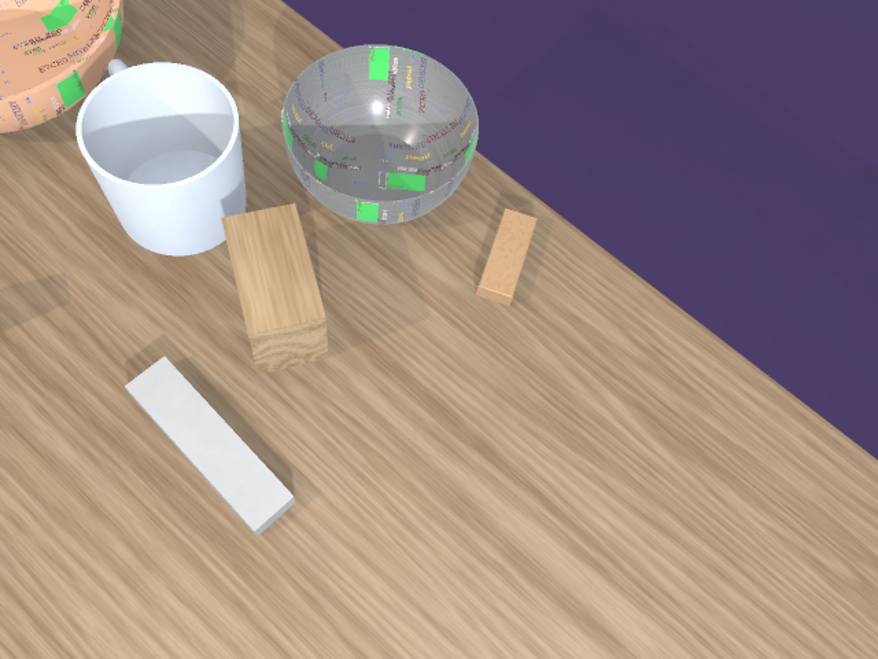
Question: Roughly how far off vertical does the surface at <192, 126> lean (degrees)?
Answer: 3

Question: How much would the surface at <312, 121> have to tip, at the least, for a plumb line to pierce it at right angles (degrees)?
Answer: 60

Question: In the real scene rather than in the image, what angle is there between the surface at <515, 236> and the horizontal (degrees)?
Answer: 0

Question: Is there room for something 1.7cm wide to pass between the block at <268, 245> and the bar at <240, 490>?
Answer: Yes.

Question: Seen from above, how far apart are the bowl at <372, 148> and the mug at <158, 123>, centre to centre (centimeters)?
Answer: 13.6

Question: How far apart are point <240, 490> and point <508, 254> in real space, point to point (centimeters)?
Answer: 23.2

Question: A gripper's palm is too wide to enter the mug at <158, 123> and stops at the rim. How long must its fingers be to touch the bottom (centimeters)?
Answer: 8.0

